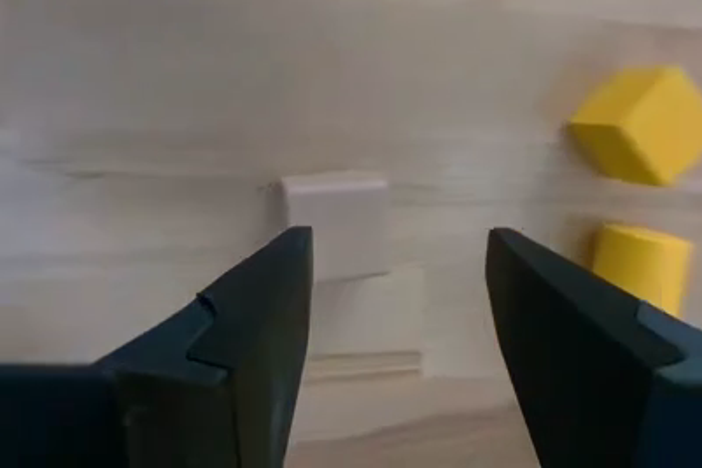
1. If a laser dot intended for the plain wood cube at pixel (336, 202) fell on the yellow block at pixel (643, 127), would the dot be off to the left or right of where it should be?
right
2. If y increases upward from the bottom of the image, is the y of the plain wood cube at pixel (336, 202) minus the y of the yellow block at pixel (643, 127) negative or positive?
negative
3. If the hand sits mid-frame, which side of it, right or left, has less room to spare because of the yellow block at pixel (643, 127)?
right
4. Trimming the image from the bottom edge upward, which of the plain wood cube at pixel (336, 202) or the yellow block at pixel (643, 127) stays visible longer?
the yellow block
